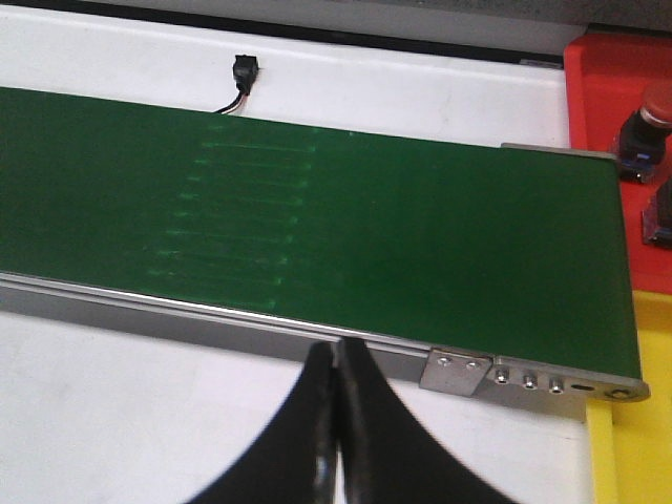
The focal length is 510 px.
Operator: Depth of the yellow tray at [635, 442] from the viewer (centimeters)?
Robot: 31.6 cm
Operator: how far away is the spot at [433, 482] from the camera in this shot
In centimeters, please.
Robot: 6.4 cm
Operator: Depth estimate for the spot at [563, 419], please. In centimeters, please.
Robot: 32.5 cm
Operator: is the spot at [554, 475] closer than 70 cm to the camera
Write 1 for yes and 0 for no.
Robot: 1
